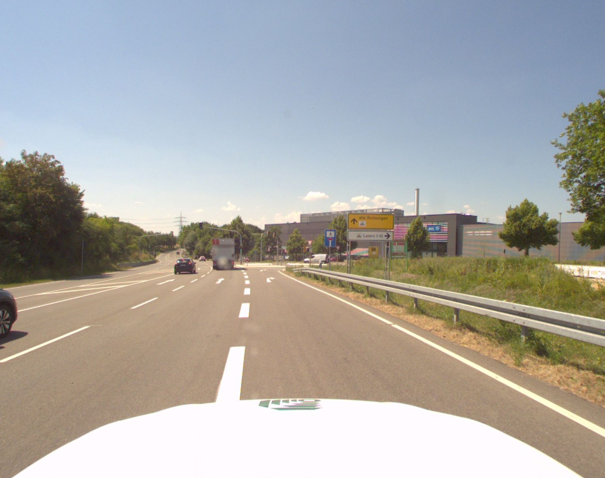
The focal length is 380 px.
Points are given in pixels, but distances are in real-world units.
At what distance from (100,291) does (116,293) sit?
4.65 feet

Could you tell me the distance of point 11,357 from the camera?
5711mm

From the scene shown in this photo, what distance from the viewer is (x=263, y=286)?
1906cm

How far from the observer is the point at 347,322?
8.66 metres

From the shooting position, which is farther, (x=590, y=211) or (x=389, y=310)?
(x=590, y=211)

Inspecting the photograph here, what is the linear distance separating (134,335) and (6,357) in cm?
211

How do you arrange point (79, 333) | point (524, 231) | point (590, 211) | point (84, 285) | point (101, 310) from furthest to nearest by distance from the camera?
1. point (524, 231)
2. point (84, 285)
3. point (590, 211)
4. point (101, 310)
5. point (79, 333)

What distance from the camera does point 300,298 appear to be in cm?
1360

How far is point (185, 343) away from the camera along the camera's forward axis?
6692mm

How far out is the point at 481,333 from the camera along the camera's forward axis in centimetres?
698

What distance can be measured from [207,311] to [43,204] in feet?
107

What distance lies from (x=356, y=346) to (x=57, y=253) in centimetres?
3783

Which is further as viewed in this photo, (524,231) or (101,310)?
(524,231)

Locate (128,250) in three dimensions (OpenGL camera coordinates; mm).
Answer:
(-34510, -2324, -73363)

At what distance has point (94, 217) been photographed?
50.2 metres

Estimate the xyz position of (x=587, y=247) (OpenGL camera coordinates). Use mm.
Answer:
(50935, -1621, -70990)

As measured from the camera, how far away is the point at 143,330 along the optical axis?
25.7 ft

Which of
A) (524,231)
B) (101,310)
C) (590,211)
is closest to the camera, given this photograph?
(101,310)

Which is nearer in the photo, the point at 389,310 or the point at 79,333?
the point at 79,333

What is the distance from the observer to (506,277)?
64.8 feet

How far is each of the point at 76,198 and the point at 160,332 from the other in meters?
36.1

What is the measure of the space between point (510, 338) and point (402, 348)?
5.27 ft

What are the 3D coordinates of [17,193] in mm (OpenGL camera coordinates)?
(-23273, 3596, -30046)
